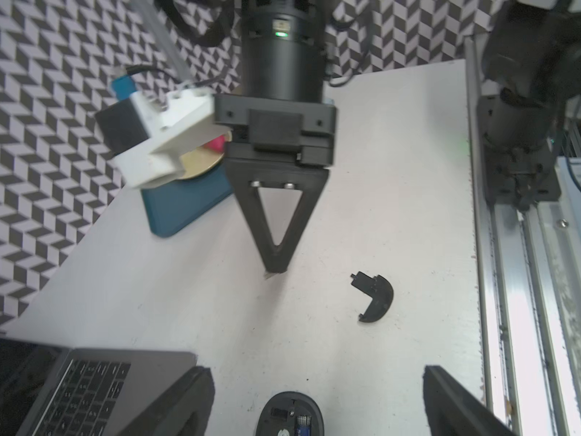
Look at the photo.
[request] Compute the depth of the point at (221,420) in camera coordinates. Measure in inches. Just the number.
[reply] 9.4
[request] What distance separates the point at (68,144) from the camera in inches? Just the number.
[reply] 19.9
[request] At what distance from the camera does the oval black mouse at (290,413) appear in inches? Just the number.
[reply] 8.5
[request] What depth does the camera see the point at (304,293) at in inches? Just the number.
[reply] 11.4
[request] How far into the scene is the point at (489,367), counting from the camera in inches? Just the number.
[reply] 8.1
